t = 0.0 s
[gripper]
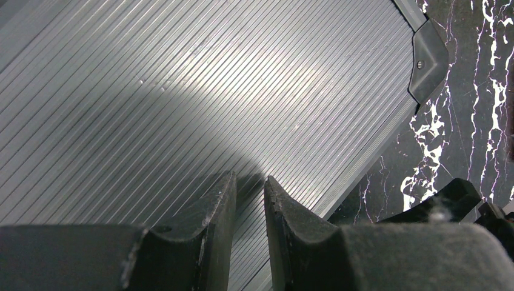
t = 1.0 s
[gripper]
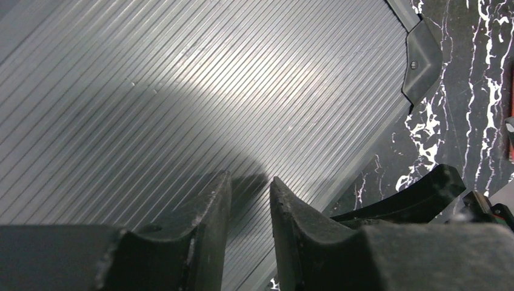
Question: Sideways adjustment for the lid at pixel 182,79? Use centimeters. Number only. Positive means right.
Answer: -3.4

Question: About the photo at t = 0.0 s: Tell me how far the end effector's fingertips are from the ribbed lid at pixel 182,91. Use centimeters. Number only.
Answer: 6.0

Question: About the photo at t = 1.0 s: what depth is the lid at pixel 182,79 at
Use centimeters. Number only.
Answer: 13.6

